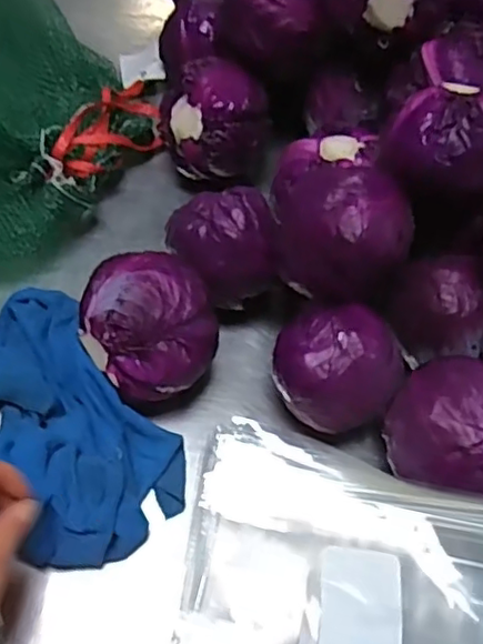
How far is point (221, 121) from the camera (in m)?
0.637
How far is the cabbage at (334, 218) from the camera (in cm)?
53.8
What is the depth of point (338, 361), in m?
0.527
